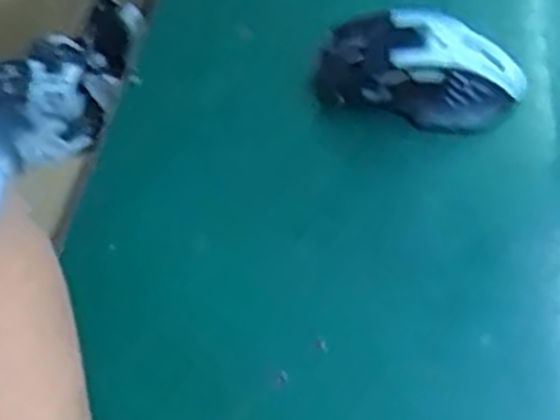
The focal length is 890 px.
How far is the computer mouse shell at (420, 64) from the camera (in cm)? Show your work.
Opposite edges: (322, 46), (525, 92)
Actual size ≈ 12.0 cm
Size in the image = √((525 - 322)² + (92 - 46)²) = 208 px
Depth = focal length × actual size / size in the image = 890 × 12.0 / 208 = 51.3 cm
